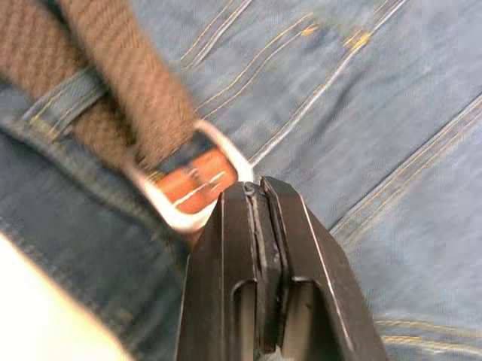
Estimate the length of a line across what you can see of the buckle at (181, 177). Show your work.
True size ≈ 4.4 cm
Endpoints: (151, 204), (227, 139)
Apparent size = √((227 - 151)² + (204 - 139)²) = 100 px
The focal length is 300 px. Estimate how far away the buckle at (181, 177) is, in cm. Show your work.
Distance = focal length × true size / apparent size = 300 × 4.4 / 100 = 13.2 cm
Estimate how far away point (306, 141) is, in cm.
15.8
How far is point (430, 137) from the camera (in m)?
0.176
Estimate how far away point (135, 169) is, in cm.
12.5
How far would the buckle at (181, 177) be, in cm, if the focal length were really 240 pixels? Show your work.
Distance = focal length × true size / apparent size = 240 × 4.4 / 100 = 10.6 cm
